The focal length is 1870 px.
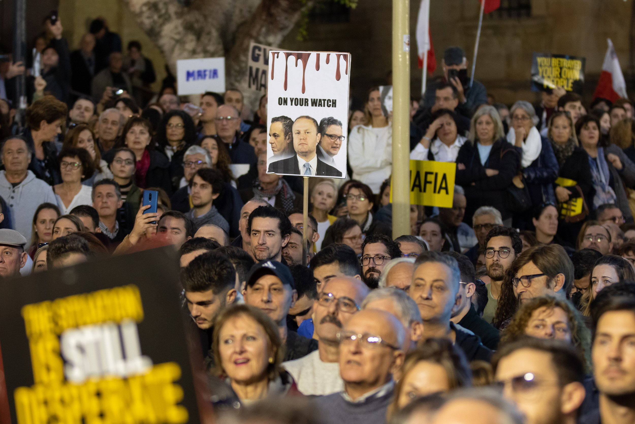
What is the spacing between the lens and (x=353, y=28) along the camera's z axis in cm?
4053

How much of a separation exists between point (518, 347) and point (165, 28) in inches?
860

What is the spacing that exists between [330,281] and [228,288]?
2.88 ft

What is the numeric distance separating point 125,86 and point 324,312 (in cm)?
2125

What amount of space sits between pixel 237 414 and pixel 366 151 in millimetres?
16153

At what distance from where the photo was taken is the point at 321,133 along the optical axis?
1400 cm

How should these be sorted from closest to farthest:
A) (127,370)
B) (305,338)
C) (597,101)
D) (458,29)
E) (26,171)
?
(127,370) → (305,338) → (26,171) → (597,101) → (458,29)

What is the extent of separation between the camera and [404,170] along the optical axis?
15.1m

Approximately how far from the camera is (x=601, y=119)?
24.6m

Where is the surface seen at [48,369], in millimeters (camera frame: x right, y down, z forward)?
(-945, 552, 6555)

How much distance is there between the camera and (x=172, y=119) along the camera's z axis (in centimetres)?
2078

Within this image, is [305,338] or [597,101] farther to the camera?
[597,101]

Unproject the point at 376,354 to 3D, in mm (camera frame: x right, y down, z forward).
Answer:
(255, 612, 8055)

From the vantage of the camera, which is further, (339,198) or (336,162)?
(339,198)

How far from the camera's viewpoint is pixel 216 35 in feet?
95.6

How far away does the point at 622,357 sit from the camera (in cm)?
733

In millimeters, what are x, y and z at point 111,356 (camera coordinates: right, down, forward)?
(-706, 495, 6391)

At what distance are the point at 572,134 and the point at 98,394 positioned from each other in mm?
15172

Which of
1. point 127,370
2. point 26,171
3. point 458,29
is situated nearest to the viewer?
point 127,370

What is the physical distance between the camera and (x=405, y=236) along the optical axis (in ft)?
48.6

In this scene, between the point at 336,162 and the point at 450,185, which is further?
the point at 450,185

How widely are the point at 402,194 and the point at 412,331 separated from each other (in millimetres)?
5977

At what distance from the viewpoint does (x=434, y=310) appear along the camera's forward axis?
33.9 ft
